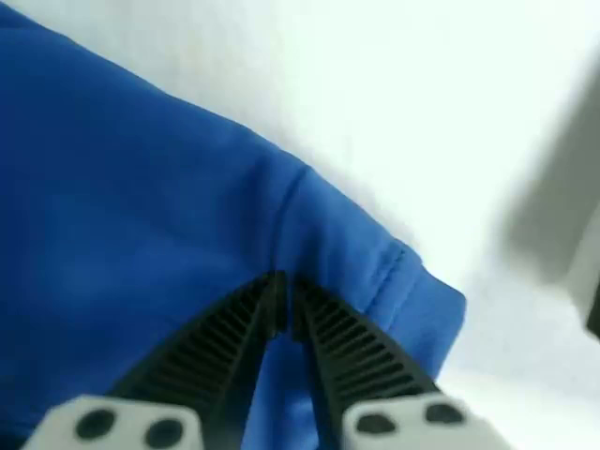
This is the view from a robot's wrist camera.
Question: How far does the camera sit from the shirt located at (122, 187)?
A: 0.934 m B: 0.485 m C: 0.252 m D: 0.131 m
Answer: D

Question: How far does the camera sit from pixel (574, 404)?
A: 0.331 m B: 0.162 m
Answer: B

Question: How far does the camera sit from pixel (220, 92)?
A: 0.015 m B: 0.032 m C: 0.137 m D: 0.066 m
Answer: C

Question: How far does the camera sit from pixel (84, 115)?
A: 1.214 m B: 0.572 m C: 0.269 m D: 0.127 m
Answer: D

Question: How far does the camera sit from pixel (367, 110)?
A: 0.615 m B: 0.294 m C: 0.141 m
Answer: C

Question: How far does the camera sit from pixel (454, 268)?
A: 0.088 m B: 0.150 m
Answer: B

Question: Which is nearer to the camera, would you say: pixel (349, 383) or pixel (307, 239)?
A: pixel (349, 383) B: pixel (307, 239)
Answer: A

